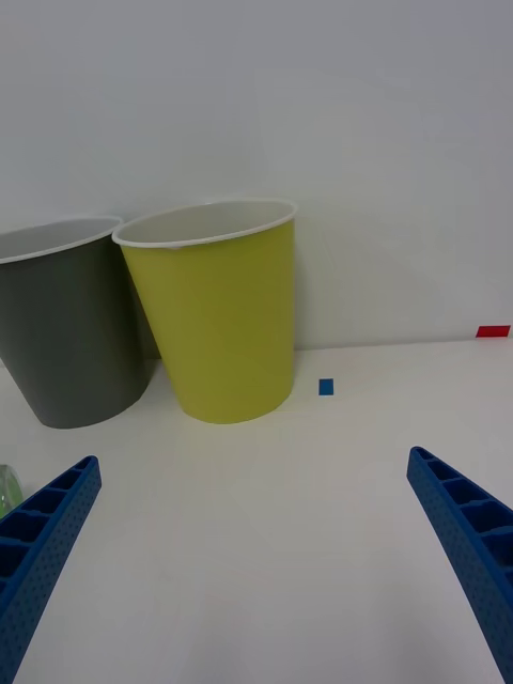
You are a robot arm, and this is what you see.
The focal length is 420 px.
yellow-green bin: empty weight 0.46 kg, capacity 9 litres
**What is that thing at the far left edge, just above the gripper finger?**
It's a shiny green object that's only partly in view, so I can't tell exactly what it is.

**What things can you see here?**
I can see a dark grey bin, a yellow-green bin, a small blue square, a red mark, part of a green object and two blue gripper fingers on a white surface.

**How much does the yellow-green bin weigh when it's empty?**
The yellow-green bin weighs 0.46 kg when empty.

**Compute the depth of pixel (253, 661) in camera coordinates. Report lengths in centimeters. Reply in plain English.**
I'd estimate 28.3cm.

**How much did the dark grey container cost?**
I can't tell what it cost from the photo.

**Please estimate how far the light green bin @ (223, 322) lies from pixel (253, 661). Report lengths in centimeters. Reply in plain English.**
Just about 29.0cm.

